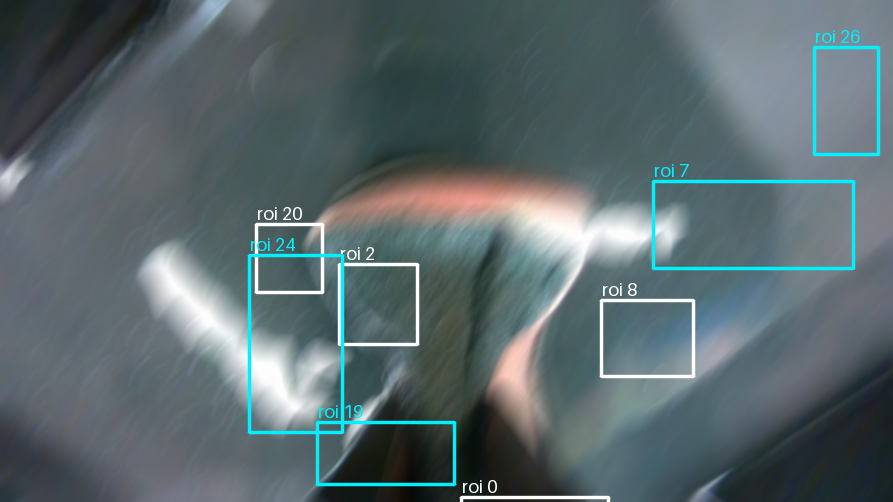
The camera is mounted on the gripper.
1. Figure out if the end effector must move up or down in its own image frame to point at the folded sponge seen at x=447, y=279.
Up.
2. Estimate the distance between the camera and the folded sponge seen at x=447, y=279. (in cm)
~7.7 centimetres.
